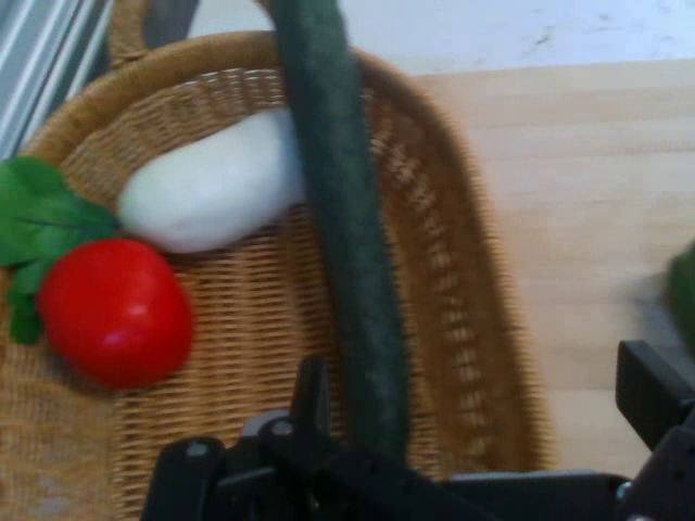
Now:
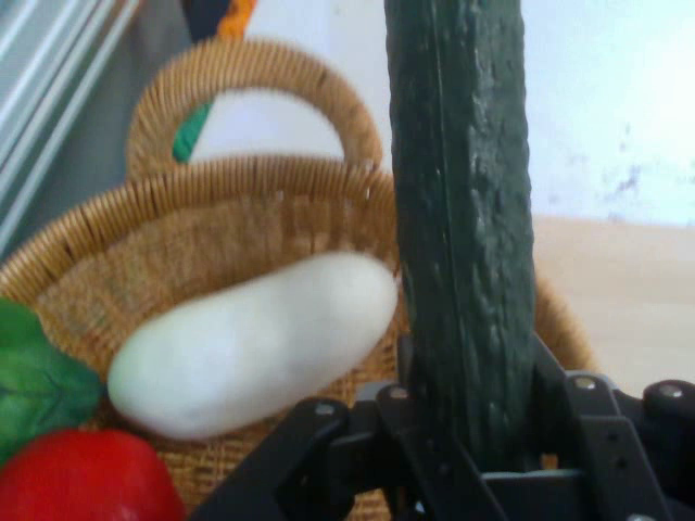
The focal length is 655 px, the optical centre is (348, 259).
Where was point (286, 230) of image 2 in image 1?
[246, 98]
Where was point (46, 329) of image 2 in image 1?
[72, 185]
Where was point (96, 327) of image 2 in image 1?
[108, 186]
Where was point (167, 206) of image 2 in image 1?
[146, 85]
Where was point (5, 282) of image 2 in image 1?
[33, 150]
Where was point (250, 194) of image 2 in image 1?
[210, 71]
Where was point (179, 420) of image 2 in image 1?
[172, 235]
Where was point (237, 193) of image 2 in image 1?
[198, 71]
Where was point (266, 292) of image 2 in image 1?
[227, 137]
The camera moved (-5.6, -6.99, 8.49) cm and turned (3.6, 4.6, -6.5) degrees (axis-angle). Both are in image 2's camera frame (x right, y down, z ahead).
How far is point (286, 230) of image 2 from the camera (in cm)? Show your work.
Same point in image 1: (246, 98)
Lens distortion: small
With the camera's turn undone = (246, 98) rotated by (-3.6, -4.6, 6.5) degrees = (210, 126)
Shift in y = 126 - 230 = -104 px
Pixels from centre = 126 - 259 = -133 px
Depth = (focal length * move down - pixels from centre * move ahead) / shift = (655 * (-6.99) - (-133) * 8.49) / (-104) = (-4578.45 - (-1129.17)) / (-104) = -3449.28 / (-104) = 33.2 cm
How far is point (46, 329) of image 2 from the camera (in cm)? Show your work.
Same point in image 1: (72, 185)
Lens distortion: small
With the camera's turn undone = (72, 185) rotated by (-3.6, -4.6, 6.5) degrees = (18, 190)
Shift in y = 190 - 329 = -139 px
Pixels from centre = 190 - 259 = -69 px
Depth = (focal length * move down - pixels from centre * move ahead) / shift = (655 * (-6.99) - (-69) * 8.49) / (-139) = (-4578.45 - (-585.81)) / (-139) = -3992.64 / (-139) = 28.7 cm
